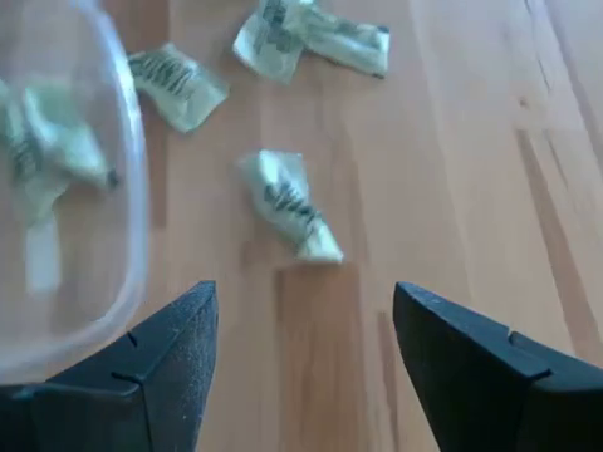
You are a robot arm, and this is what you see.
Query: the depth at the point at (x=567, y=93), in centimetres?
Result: about 23.7 cm
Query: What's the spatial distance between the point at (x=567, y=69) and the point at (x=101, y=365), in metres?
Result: about 0.281 m
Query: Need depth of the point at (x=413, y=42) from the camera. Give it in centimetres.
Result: about 22.9 cm
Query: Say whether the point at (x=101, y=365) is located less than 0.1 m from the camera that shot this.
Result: yes
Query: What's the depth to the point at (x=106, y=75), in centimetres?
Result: about 18.5 cm
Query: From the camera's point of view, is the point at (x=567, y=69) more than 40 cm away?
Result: no
